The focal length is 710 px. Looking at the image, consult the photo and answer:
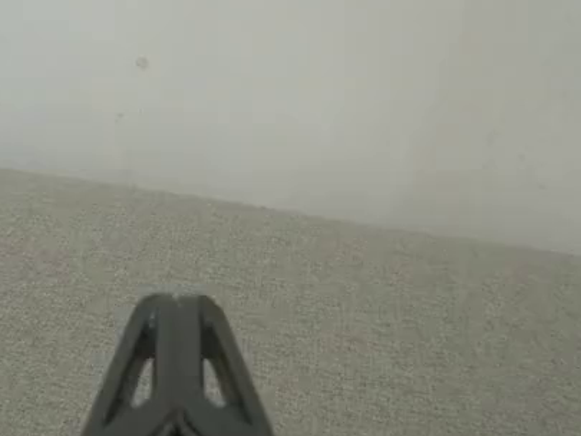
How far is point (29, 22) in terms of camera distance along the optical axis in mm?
522

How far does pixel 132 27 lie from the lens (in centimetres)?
52.1

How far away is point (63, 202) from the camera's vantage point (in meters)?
0.417

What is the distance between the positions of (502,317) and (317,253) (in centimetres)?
10.4

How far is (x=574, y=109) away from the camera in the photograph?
1.770 feet

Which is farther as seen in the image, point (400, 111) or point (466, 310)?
point (400, 111)

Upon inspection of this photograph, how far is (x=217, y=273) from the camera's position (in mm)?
377

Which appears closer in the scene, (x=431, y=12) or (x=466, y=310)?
(x=466, y=310)

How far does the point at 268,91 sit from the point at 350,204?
0.384 ft

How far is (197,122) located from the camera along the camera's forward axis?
0.561 m

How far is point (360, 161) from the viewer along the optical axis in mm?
572

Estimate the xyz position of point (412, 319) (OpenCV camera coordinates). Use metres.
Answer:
(0.060, 0.052, 0.376)

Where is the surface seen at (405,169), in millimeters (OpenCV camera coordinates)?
(86, -37, 574)

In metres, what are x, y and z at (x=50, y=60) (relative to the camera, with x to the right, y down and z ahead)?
(-0.188, -0.124, 0.539)

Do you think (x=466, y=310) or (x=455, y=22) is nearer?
(x=466, y=310)

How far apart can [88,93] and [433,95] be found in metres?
0.264

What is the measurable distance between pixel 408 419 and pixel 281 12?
0.310 m

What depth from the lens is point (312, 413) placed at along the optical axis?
301 mm

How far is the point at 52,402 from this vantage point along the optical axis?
274mm

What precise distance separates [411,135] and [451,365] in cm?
24.6

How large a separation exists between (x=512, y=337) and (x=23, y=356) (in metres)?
0.242
